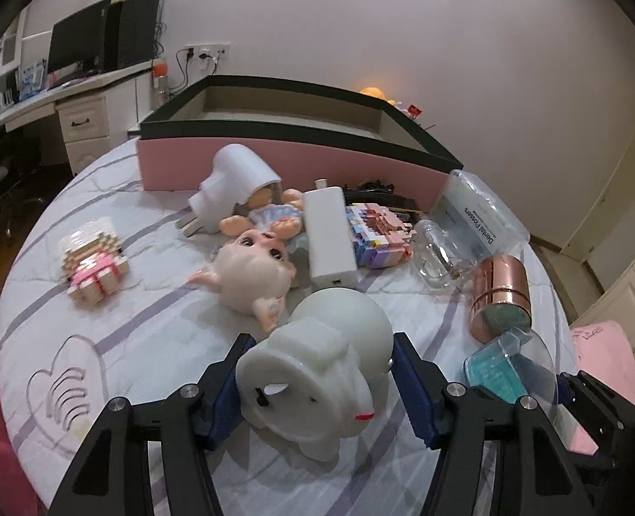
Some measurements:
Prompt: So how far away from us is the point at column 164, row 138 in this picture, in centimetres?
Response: 15.6 centimetres

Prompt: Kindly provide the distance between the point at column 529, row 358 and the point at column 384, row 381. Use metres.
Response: 0.084 metres

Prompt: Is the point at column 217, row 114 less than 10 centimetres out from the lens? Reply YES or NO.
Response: NO

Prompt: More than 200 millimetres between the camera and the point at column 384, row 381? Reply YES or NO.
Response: NO

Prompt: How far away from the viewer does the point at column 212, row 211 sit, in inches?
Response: 5.9 inches

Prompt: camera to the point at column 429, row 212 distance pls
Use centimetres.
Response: 24.5 centimetres

